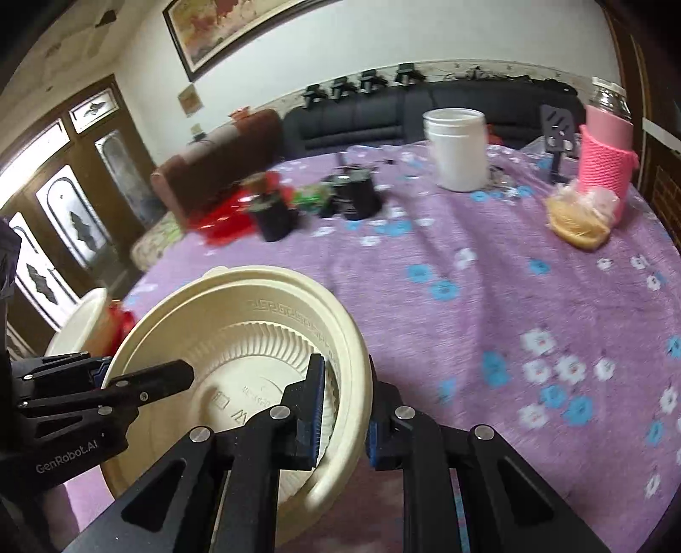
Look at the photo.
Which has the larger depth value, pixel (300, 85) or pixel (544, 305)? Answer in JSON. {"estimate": "pixel (300, 85)"}
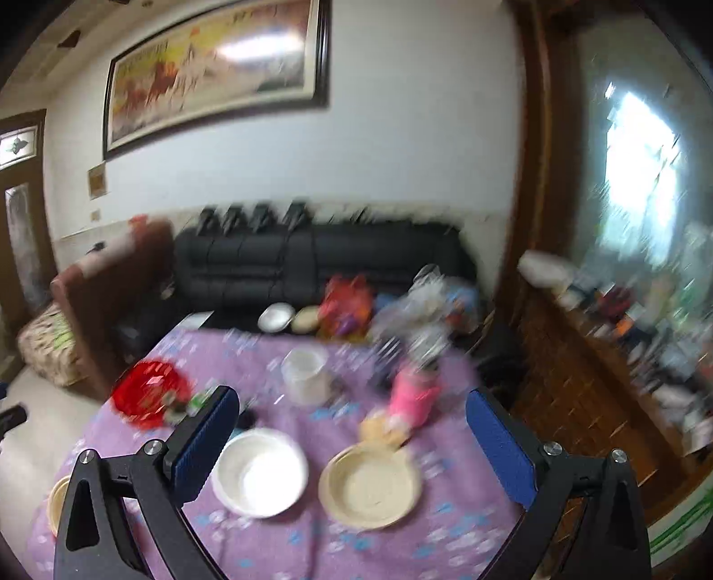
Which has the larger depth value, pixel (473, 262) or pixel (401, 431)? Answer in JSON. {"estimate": "pixel (473, 262)"}
